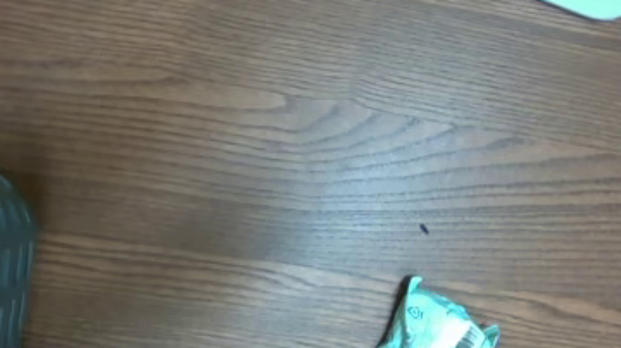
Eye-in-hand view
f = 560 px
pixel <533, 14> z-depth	437 mm
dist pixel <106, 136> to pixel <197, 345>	162 mm
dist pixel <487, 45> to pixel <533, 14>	47 mm
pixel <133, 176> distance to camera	400 mm
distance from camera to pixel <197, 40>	409 mm
